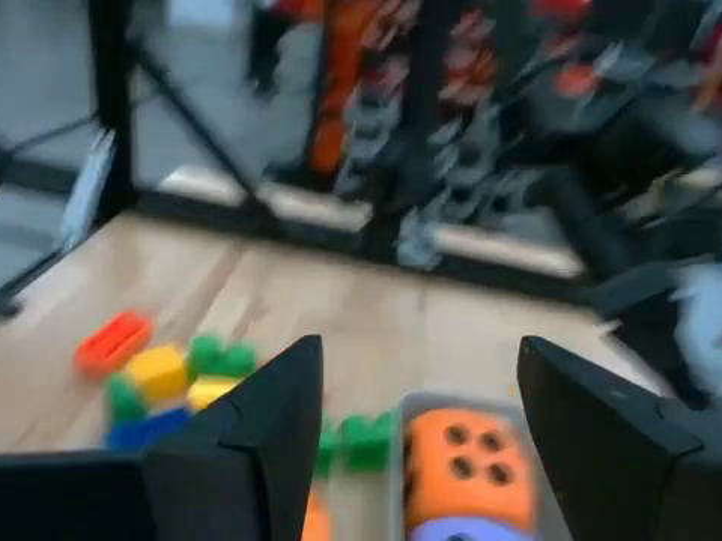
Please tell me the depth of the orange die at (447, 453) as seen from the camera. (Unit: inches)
12.3 in
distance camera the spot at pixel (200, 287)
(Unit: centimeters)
56.6 cm
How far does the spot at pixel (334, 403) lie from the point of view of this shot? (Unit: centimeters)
45.2 cm
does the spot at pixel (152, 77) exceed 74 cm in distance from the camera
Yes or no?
No
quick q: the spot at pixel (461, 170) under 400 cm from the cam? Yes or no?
Yes
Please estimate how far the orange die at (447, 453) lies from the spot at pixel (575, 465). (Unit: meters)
0.249 m
